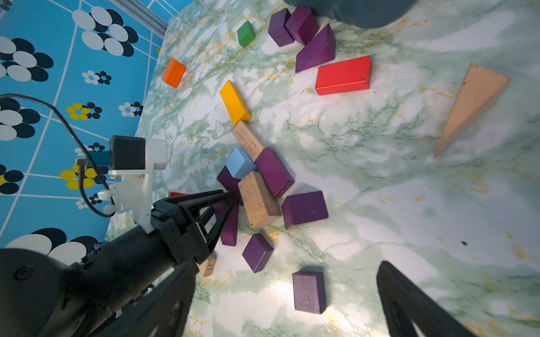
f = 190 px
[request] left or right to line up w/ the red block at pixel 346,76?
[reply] right
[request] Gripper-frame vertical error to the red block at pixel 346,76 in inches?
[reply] up: 3
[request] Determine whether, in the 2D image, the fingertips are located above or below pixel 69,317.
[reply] above
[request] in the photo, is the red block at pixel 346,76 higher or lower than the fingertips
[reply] higher
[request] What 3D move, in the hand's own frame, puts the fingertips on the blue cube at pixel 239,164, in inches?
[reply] left: 2, down: 1, forward: 6
